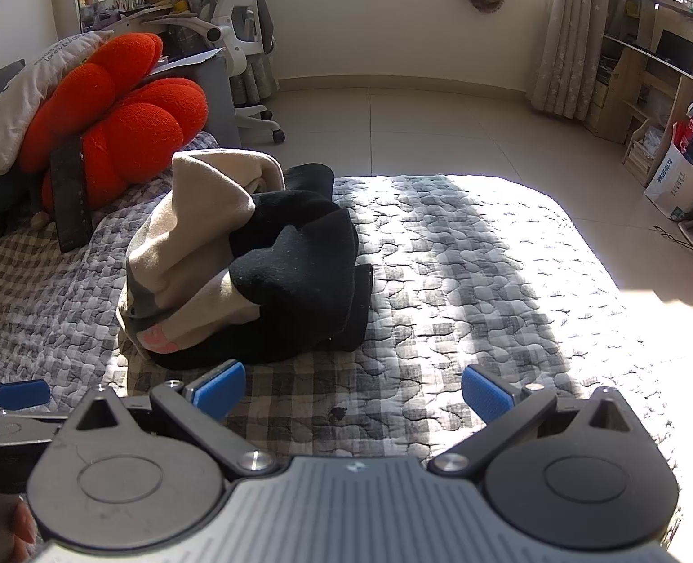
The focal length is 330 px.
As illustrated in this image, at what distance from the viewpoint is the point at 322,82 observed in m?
1.836

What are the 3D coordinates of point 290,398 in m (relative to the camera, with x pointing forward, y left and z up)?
(0.219, 0.038, -0.081)

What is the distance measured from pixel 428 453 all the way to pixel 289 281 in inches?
5.40

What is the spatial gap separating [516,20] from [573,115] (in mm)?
696

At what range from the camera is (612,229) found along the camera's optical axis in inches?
36.82

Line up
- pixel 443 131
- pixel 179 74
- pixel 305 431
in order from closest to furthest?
1. pixel 305 431
2. pixel 179 74
3. pixel 443 131

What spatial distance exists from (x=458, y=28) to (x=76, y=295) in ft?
7.163

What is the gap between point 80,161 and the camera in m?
0.339

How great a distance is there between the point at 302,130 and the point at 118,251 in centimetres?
127.9

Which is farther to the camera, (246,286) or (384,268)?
(384,268)

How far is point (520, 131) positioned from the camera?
4.737ft

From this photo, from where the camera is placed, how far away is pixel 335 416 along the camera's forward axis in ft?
0.684

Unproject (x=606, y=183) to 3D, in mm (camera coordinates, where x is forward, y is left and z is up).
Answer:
(1150, -1202, 461)

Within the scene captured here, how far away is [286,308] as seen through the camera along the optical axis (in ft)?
0.573

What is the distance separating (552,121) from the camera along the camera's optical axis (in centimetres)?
159.4

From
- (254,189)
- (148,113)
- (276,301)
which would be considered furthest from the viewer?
(148,113)

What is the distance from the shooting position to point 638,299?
72.1 cm

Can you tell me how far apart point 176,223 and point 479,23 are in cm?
215.8

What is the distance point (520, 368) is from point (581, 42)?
2109 mm

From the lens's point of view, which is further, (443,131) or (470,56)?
(470,56)

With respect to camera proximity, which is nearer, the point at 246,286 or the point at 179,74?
the point at 246,286

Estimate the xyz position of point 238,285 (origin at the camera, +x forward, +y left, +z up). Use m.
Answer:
(0.180, 0.060, -0.002)

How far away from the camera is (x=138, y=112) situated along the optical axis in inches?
15.33
